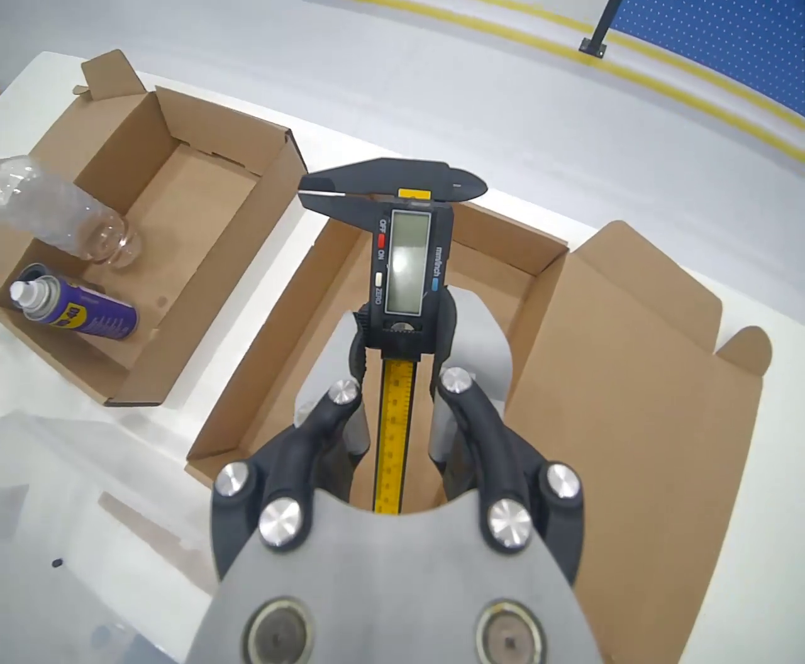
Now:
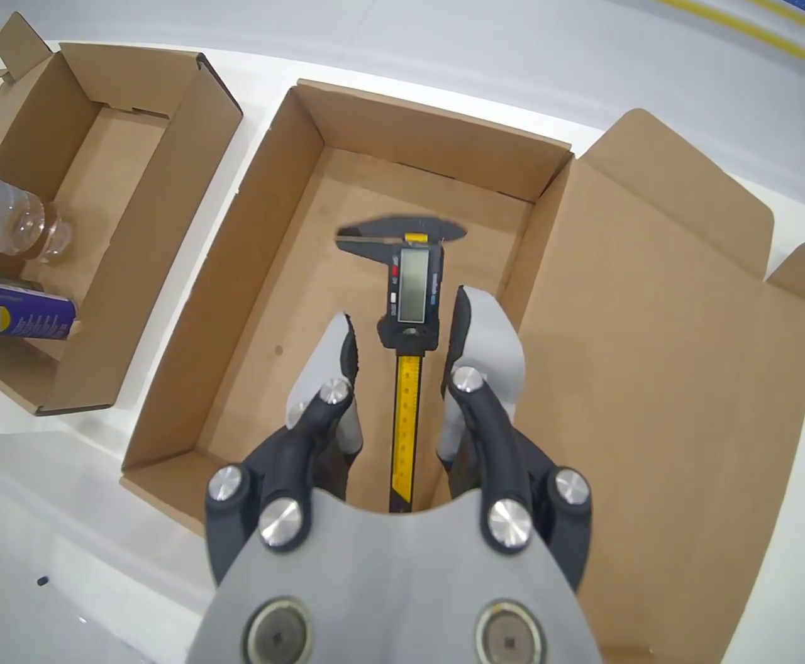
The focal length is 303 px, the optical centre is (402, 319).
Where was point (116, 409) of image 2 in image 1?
[163, 408]
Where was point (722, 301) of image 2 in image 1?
[676, 368]
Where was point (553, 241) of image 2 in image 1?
[549, 312]
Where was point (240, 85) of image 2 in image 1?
[307, 150]
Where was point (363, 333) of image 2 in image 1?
hidden
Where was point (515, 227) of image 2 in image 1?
[519, 294]
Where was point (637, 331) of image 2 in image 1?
[608, 385]
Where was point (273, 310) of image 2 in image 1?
[318, 337]
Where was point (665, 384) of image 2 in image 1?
[628, 428]
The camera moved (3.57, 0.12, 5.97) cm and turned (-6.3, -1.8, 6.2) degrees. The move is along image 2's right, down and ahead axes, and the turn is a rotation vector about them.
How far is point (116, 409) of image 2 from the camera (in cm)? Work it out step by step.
Match in image 1: (163, 408)
Lens distortion: too large to triangulate
Depth by eye ~ 26.6 cm
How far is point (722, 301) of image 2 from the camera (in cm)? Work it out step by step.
Match in image 1: (676, 368)
Lens distortion: too large to triangulate
Depth by eye ~ 20.7 cm
